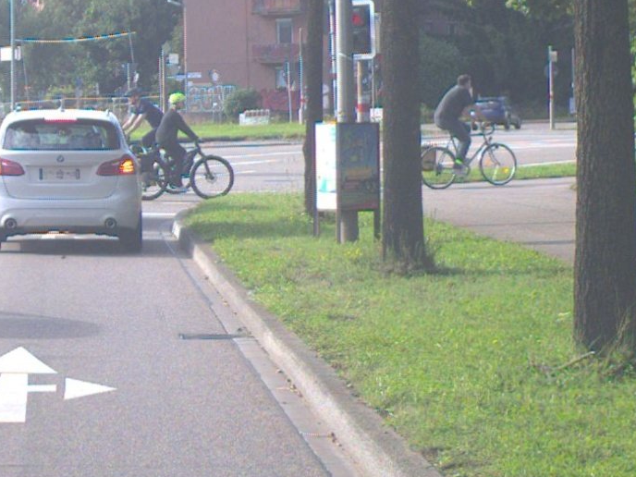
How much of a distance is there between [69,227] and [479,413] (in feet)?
64.7

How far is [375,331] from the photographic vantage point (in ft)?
66.4

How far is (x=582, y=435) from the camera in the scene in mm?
13951

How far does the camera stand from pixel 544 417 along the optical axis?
14.6 m

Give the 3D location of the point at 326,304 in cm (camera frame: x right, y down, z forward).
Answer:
(7, 48, 2326)

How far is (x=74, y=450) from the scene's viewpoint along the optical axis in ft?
48.4

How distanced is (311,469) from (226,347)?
7518 mm

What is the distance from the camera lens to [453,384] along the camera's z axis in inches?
630

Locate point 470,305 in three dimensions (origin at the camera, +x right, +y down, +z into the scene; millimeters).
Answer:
(1138, 493, 23666)

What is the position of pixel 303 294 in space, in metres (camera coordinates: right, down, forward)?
(-0.11, 0.43, 24.49)

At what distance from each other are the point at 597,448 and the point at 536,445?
34cm

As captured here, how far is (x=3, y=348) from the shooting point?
69.6 ft

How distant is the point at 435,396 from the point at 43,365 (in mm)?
4915

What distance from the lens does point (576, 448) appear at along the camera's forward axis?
13.4 metres

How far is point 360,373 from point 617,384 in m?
1.97

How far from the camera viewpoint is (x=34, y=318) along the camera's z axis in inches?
944

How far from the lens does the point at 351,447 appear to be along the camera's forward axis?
1518 cm
